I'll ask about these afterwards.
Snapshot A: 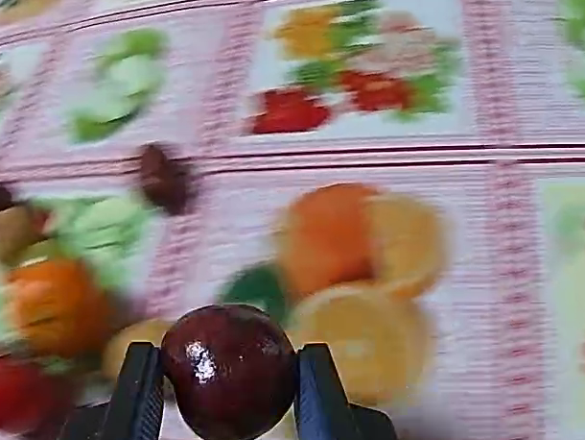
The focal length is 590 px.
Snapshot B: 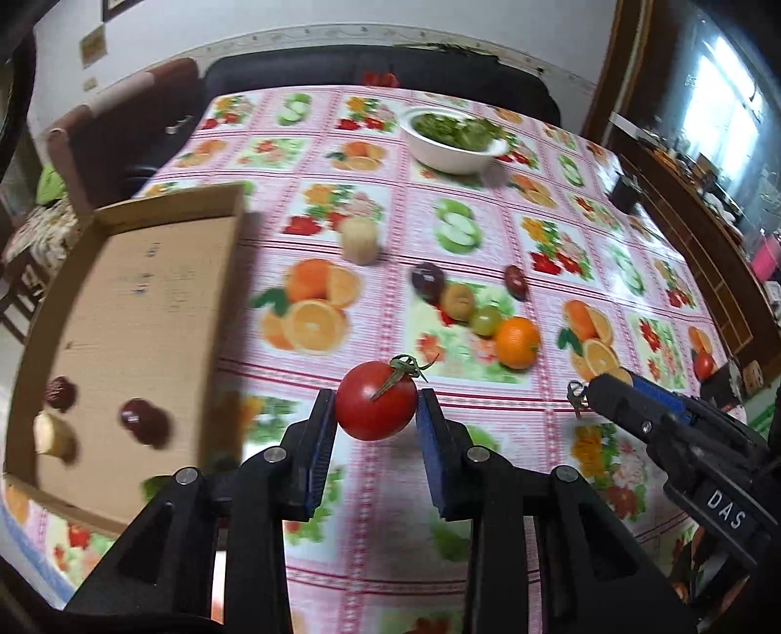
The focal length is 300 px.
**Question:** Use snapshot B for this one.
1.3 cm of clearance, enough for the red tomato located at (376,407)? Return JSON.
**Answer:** {"value": false}

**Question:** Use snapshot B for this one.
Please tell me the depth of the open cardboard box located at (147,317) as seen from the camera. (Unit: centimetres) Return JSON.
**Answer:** {"value_cm": 19.2}

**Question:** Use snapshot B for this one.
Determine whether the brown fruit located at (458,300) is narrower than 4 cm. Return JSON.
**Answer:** {"value": true}

